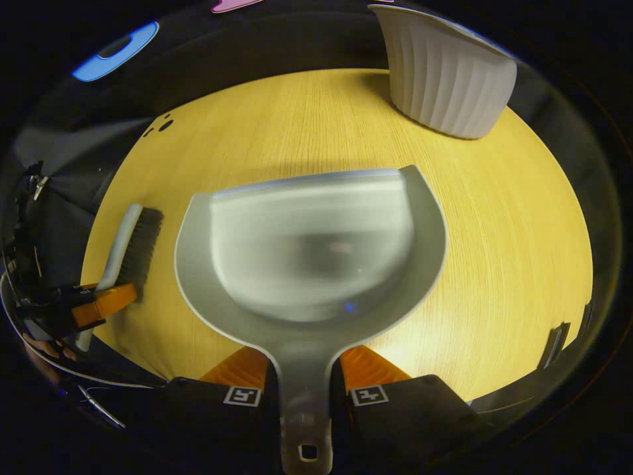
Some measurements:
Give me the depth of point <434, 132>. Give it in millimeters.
That's 231 millimeters.

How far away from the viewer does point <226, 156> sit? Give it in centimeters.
26.4 centimeters, roughly.

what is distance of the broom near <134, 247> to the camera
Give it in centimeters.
Its depth is about 19.7 centimeters.

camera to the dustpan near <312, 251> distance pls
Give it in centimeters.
Approximately 17.6 centimeters.

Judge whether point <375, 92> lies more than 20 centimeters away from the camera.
yes

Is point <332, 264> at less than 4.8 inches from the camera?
no

